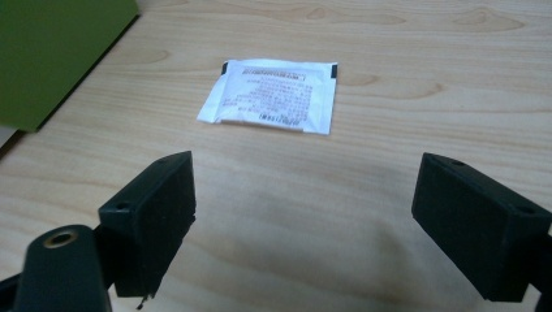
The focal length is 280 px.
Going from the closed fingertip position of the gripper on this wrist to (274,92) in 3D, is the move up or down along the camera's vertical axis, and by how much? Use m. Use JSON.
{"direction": "up", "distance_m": 0.041}

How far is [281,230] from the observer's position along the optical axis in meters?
0.117

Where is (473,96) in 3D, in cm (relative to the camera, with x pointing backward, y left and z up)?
(-14.4, -10.1, 3.0)

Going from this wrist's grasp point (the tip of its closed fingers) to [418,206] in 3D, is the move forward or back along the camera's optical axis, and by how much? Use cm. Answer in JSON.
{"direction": "back", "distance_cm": 2.1}

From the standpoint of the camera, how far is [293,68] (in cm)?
16.5

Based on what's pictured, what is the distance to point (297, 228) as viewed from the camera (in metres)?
0.117

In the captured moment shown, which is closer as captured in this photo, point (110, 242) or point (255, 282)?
point (110, 242)

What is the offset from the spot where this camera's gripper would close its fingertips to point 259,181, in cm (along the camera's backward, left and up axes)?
(-1.8, 1.6, -0.5)

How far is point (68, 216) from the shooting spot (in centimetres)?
13.1

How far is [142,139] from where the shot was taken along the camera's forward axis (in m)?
0.151

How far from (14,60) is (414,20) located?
0.753ft

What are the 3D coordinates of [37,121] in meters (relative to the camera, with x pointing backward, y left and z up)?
(-0.159, 0.135, 0.019)

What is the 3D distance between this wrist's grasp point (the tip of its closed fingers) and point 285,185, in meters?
0.018

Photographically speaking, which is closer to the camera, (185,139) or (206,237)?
(206,237)

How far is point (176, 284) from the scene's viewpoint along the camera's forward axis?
0.362 feet

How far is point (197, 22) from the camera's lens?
0.206 m

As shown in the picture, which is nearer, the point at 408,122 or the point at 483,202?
the point at 483,202

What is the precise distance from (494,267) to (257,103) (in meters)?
0.117

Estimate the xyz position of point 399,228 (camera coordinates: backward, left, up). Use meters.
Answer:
(-0.113, -0.050, -0.029)

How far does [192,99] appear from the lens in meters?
0.163

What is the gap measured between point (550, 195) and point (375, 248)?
7.5cm

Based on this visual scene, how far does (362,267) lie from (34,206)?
6.02 inches

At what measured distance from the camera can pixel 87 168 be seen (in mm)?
144

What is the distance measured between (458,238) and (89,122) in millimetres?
183

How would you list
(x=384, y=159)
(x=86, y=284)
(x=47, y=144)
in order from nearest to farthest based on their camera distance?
(x=86, y=284) → (x=384, y=159) → (x=47, y=144)

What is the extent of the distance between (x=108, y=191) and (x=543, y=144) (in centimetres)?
20.2

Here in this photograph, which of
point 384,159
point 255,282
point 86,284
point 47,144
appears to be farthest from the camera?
point 47,144
